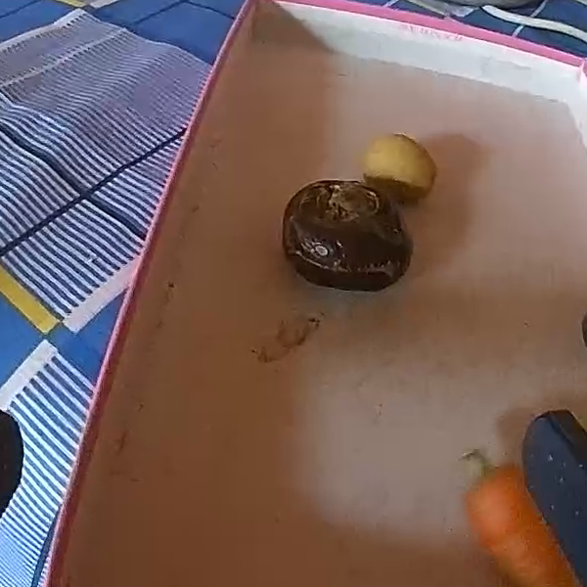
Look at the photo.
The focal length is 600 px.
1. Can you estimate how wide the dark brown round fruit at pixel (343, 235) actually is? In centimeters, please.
4.2 cm
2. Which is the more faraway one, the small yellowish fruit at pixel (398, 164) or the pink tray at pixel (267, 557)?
The small yellowish fruit
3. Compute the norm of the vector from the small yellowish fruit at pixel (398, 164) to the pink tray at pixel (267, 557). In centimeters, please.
14.7 cm
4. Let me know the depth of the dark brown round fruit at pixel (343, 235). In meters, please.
0.188 m
